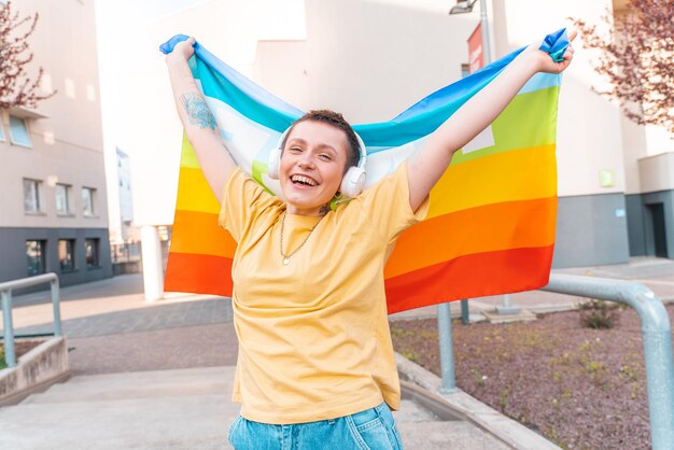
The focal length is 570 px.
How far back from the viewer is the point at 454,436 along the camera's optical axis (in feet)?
10.9

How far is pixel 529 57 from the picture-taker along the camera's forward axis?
1856 mm

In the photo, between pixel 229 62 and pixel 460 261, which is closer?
pixel 460 261

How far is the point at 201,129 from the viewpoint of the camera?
92.0 inches

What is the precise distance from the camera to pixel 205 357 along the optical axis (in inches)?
310

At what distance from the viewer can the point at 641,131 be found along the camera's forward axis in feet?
62.5

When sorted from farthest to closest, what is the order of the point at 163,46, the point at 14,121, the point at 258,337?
the point at 14,121
the point at 163,46
the point at 258,337

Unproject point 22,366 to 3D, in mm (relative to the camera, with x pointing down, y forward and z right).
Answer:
(1369, 5469, -3046)

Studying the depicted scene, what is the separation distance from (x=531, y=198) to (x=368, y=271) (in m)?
1.05

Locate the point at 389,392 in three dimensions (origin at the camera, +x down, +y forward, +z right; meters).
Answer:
(0.51, 1.73, 0.16)

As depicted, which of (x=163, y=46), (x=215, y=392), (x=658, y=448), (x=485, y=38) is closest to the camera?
(x=658, y=448)

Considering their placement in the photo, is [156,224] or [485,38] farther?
[156,224]

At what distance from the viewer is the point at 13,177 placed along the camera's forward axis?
21.6 m

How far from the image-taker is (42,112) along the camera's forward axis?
23.3 m

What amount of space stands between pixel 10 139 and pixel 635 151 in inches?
890

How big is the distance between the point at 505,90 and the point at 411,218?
1.65 ft

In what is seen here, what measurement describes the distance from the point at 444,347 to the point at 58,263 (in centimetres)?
2366

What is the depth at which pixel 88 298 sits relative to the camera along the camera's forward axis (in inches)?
728

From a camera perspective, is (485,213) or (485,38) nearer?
(485,213)

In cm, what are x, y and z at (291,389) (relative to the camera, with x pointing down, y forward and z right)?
(47, 161, -13)

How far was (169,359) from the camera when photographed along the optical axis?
7965mm

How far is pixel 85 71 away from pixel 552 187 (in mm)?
29380

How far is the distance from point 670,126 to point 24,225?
2245 centimetres
